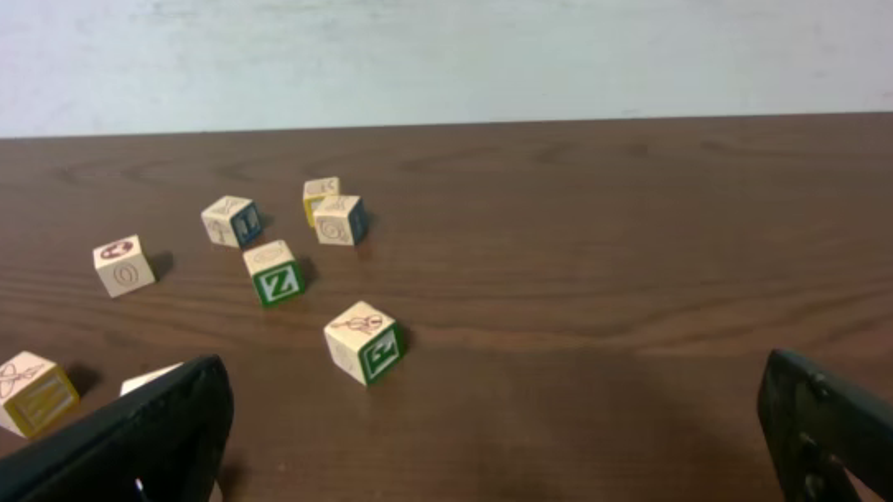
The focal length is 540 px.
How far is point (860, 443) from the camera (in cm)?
7.0
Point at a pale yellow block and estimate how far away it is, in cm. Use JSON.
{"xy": [318, 188], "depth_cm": 44.4}
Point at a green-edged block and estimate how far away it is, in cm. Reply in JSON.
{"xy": [279, 280], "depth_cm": 36.7}
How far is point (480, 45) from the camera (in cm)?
55.4
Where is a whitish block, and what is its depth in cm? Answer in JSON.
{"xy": [121, 264], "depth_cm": 37.7}
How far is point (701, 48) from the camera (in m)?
0.53
